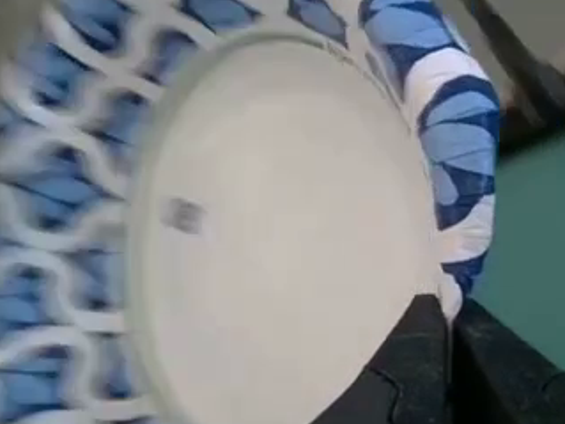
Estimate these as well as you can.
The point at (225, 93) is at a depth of 20.1 cm.
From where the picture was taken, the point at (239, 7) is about 17.7 cm away.
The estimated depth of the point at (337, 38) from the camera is 15.8 cm.
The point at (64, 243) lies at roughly 21.7 cm from the camera.
